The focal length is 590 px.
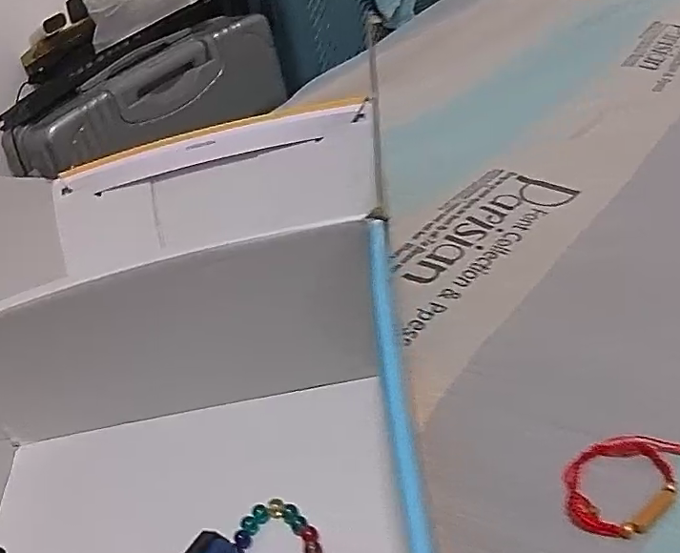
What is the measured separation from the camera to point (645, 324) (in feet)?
1.203

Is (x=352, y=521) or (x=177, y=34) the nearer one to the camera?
(x=352, y=521)

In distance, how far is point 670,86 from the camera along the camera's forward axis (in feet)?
2.296

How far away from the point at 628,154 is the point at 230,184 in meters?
0.411

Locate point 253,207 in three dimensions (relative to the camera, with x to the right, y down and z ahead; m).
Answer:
(-0.084, -0.067, 0.559)

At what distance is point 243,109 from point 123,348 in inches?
26.39

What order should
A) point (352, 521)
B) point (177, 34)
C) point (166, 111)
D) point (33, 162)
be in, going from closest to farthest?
1. point (352, 521)
2. point (33, 162)
3. point (166, 111)
4. point (177, 34)

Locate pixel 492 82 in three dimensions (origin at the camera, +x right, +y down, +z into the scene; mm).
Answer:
(199, -278, 778)

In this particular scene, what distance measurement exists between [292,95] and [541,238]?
0.686 m

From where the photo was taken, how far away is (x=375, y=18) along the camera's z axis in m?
1.093

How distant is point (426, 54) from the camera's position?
2.851 feet

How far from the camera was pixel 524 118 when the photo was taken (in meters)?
0.681

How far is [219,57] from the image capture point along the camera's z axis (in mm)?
893

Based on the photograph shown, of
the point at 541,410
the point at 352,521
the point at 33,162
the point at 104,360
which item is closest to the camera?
the point at 352,521

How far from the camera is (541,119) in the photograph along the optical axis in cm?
67.0

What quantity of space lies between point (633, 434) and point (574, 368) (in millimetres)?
64

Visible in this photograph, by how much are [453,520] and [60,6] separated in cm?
105.2

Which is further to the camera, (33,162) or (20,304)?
(33,162)

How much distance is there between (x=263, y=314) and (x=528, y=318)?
0.183m

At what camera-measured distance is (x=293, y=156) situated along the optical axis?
550 millimetres

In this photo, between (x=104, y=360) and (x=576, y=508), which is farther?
(x=104, y=360)

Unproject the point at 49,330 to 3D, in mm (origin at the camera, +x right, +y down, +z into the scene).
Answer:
(-197, 27, 359)

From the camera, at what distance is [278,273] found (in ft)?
1.118
